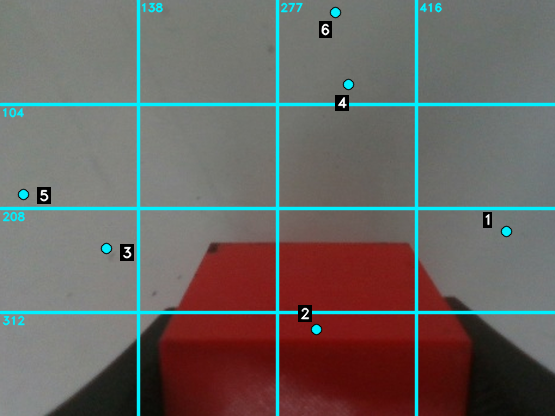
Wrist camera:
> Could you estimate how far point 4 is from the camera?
0.150 metres
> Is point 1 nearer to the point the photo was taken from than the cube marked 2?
nope
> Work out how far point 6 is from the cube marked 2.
0.091 metres
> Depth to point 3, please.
0.161 metres
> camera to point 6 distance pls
0.147 metres
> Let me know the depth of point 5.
0.158 metres
